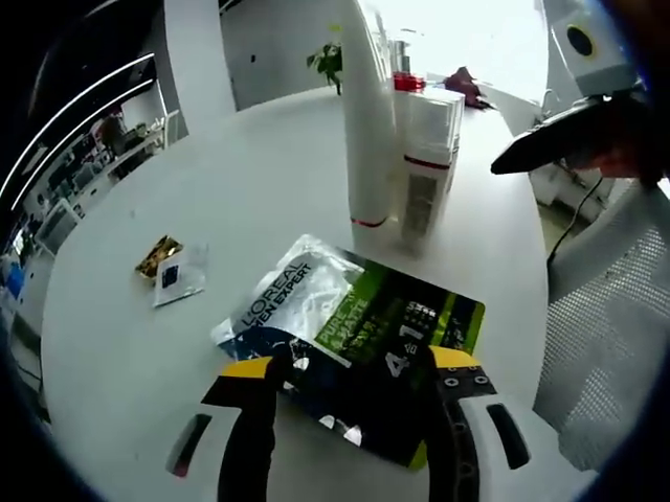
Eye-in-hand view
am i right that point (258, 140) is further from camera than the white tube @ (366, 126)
Yes
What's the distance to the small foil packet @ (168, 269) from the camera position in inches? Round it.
7 inches
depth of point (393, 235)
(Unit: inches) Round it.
6 inches
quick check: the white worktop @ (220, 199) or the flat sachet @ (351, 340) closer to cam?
The flat sachet
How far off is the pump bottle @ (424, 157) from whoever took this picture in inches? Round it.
4 inches
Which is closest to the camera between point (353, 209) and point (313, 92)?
Point (353, 209)
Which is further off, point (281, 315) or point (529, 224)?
Point (529, 224)
